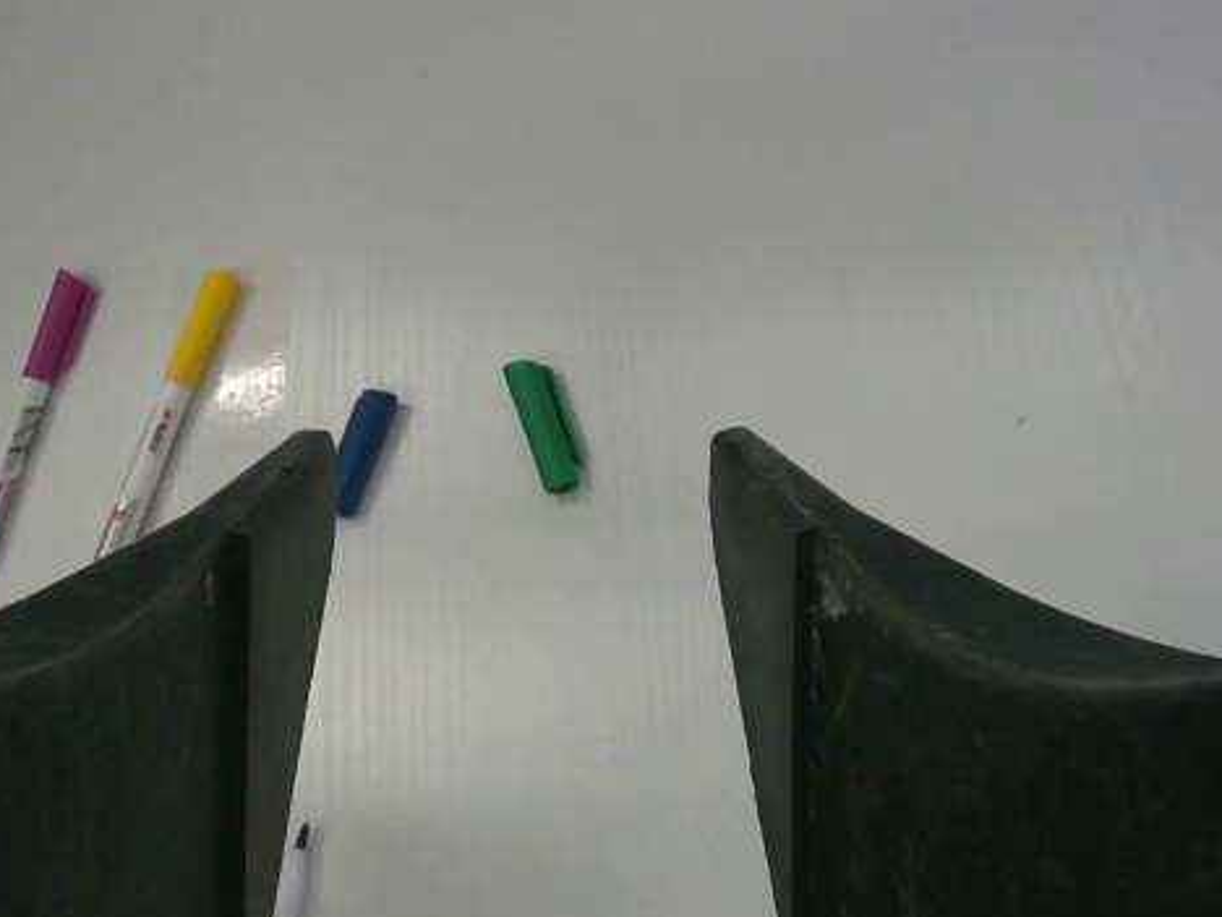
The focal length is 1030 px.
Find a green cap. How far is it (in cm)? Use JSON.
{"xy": [539, 395], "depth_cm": 31.2}
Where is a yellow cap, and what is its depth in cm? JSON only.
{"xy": [218, 291], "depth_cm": 35.7}
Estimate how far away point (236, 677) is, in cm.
9.2
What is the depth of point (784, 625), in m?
0.099
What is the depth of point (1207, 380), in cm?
27.1
